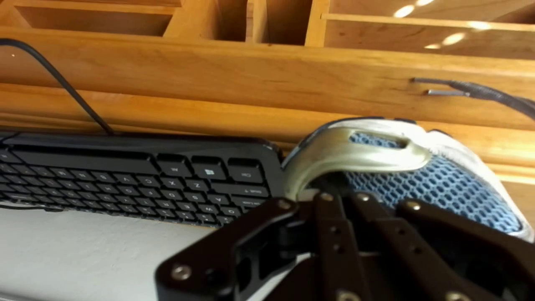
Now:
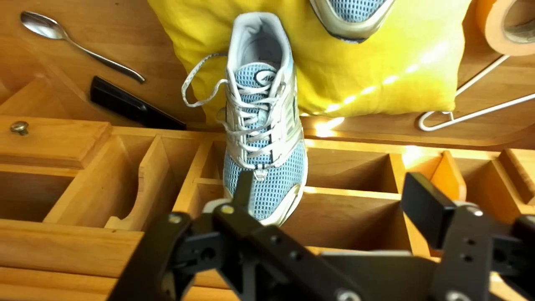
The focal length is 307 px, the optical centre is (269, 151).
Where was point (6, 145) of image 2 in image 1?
out of view
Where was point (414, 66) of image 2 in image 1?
out of view
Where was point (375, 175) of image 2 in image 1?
out of view
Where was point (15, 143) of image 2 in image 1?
out of view
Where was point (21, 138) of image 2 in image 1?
out of view
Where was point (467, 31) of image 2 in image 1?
out of view
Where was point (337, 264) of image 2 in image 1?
on the gripper
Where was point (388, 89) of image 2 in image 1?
out of view
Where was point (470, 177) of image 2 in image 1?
out of view
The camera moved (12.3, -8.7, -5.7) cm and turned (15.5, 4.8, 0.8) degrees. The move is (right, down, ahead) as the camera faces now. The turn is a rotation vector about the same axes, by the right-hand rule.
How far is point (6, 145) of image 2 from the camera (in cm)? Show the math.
Same point in image 1: out of view, so can't triangulate
Estimated depth ≈ 41.9 cm
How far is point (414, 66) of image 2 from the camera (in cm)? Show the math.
Same point in image 1: out of view, so can't triangulate
Estimated depth ≈ 38.8 cm
